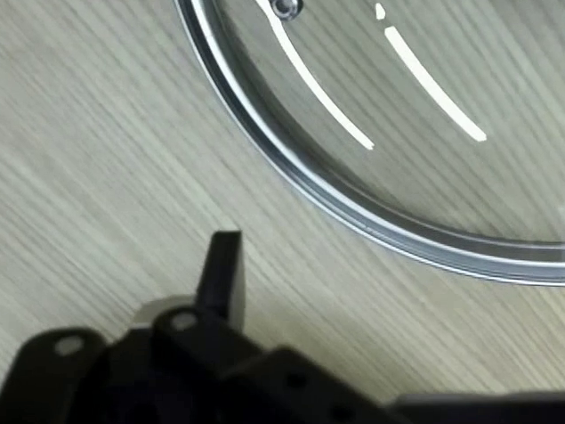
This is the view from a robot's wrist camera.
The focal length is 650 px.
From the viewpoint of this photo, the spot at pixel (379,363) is 29.2 centimetres away.
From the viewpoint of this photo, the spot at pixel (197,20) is 21.5 centimetres away.
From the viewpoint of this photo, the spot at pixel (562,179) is 24.0 centimetres away.
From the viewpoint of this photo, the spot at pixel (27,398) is 9.5 centimetres away.
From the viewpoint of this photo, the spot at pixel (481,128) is 23.3 centimetres away.
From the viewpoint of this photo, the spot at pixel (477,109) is 22.9 centimetres away.
